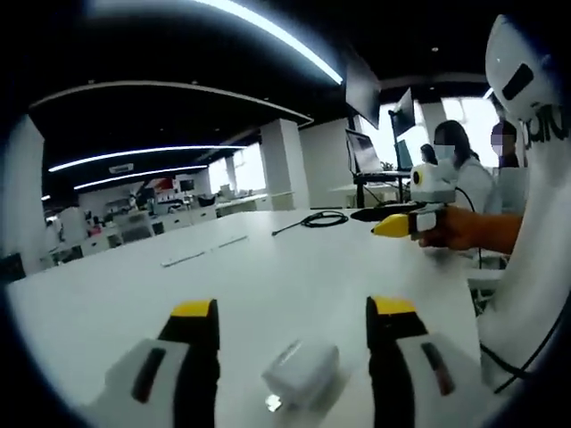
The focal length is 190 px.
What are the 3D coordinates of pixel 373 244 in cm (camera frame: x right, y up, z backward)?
(17.7, -6.6, -36.4)

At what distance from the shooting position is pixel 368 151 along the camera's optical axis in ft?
3.13

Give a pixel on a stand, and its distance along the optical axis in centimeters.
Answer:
[380, 177], 82.0 centimeters

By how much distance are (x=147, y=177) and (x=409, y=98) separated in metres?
6.87

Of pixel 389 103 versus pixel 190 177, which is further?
pixel 190 177

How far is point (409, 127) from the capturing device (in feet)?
3.94

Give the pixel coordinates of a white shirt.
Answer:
(479, 189)

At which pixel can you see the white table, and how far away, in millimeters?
(268, 267), 340 millimeters

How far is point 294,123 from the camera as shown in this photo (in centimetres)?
472.0

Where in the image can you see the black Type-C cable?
(322, 218)

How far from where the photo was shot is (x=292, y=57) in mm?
2086

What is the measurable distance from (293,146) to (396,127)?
136.88 inches

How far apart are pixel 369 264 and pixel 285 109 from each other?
14.373 feet

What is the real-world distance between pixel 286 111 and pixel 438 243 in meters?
4.47

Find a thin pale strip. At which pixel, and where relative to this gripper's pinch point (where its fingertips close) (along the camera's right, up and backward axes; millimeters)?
(184,259), offset (-277, -71, -310)

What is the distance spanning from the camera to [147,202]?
4846mm

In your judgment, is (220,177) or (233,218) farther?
(220,177)

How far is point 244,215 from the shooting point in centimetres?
110.4

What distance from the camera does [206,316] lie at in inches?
2.92

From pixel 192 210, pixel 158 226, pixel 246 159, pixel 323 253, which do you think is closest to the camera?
pixel 323 253

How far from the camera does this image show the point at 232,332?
0.17 metres

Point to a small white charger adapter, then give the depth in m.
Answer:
(300,370), 0.084 m

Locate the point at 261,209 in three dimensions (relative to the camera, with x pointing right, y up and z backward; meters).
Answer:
(-0.484, 0.076, -3.301)
